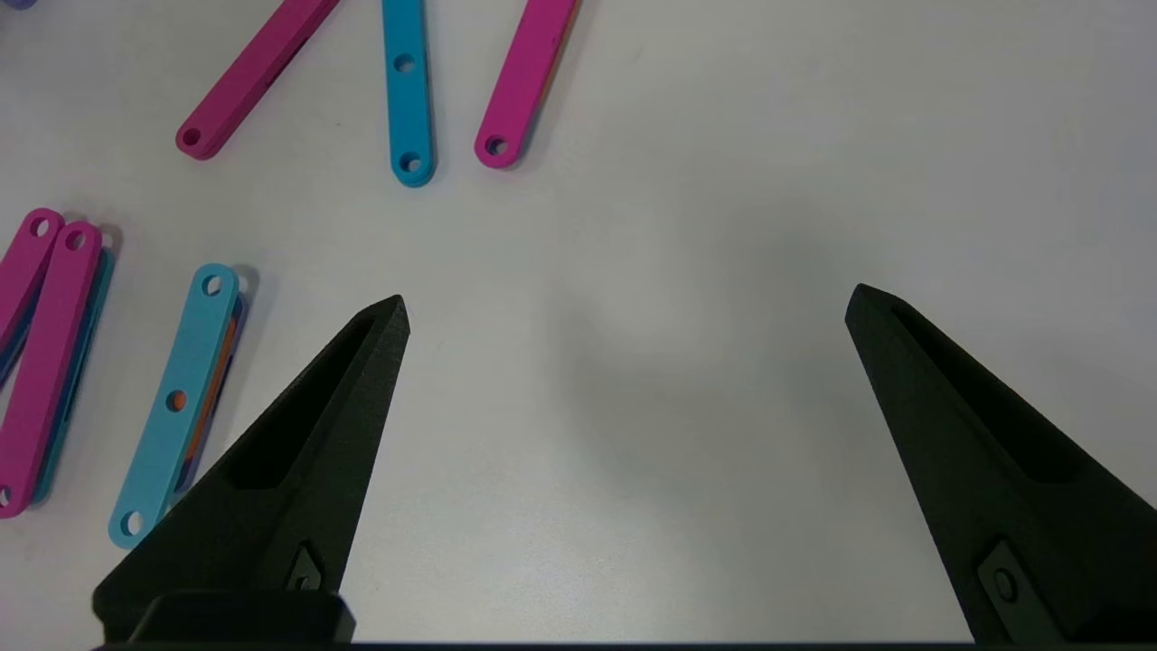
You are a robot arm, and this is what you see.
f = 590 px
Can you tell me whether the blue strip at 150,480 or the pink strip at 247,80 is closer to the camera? blue strip
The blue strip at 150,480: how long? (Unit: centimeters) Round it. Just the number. 12
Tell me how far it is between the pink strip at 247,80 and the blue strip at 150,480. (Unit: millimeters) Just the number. 182
